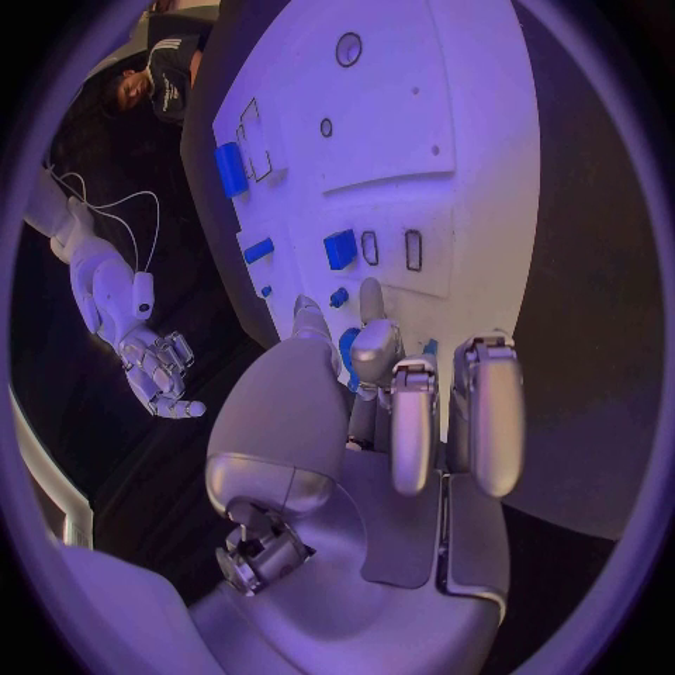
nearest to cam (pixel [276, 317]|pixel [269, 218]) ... Pixel [269, 218]
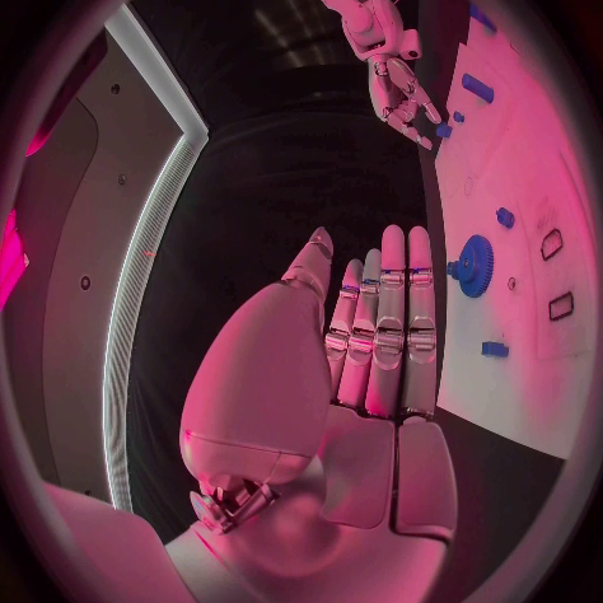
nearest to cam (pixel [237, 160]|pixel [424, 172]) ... Pixel [424, 172]
